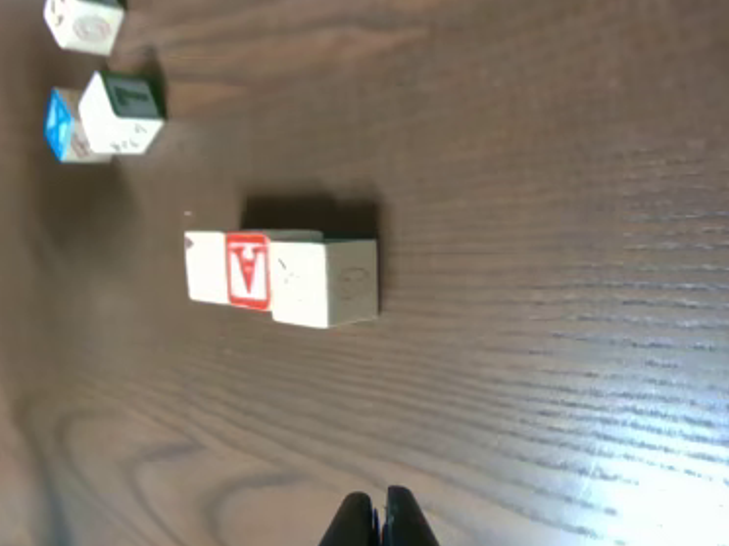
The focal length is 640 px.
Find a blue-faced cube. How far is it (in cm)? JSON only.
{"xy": [122, 110], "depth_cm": 31.9}
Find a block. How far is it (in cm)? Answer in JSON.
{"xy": [83, 12], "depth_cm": 33.5}
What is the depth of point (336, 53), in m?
0.246
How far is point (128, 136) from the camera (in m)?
0.331
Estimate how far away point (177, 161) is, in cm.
33.2
